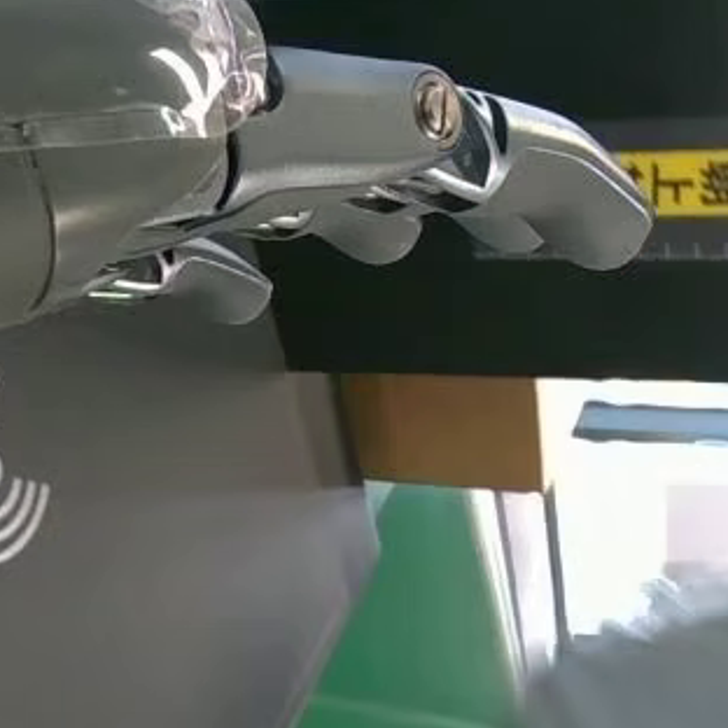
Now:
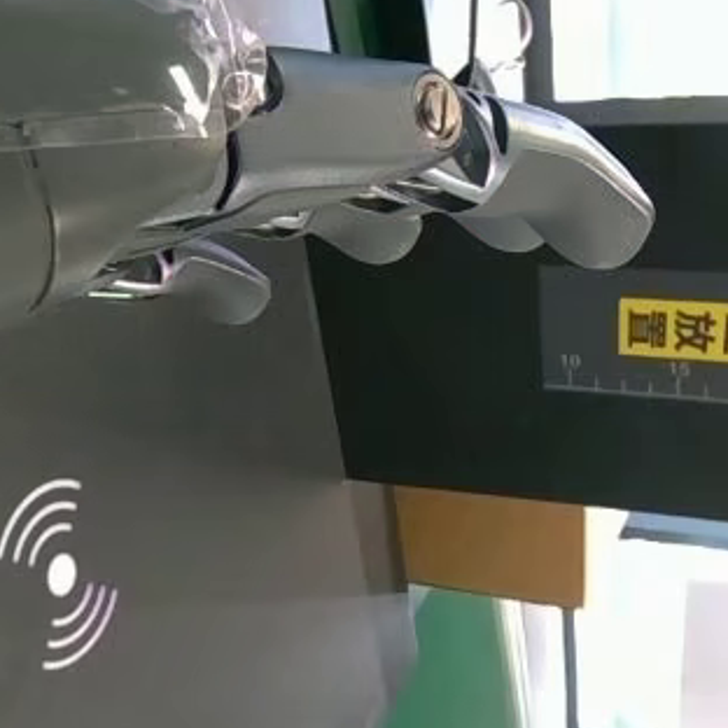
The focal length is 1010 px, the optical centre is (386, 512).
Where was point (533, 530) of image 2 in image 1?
[485, 416]
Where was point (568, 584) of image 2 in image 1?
[525, 468]
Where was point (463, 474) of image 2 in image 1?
[404, 358]
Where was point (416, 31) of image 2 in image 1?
out of view
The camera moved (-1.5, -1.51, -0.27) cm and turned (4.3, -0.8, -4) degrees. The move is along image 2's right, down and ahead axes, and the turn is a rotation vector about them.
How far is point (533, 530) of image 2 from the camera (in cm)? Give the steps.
Match in image 1: (485, 416)
Lens distortion: small
Without the rotation = (485, 416) rotated by (-4.3, 0.8, 4) degrees = (503, 500)
Parallax in x = 503 - 533 = -30 px
Pixels from centre = 503 - 386 = 117 px
Depth = (focal length × move right - pixels from centre × move ahead) / parallax = (1010 × (-1.5) - 117 × (-0.27)) / (-30) = (-1515 - (-31.59)) / (-30) = -1483.41 / (-30) = 49.4 cm
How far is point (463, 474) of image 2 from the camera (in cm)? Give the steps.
Match in image 1: (404, 358)
Lens distortion: small
Without the rotation = (404, 358) rotated by (-4.3, 0.8, 4) degrees = (426, 437)
Parallax in x = 426 - 463 = -37 px
Pixels from centre = 426 - 386 = 40 px
Depth = (focal length × move right - pixels from centre × move ahead) / parallax = (1010 × (-1.5) - 40 × (-0.27)) / (-37) = (-1515 - (-10.8)) / (-37) = -1504.2 / (-37) = 40.7 cm
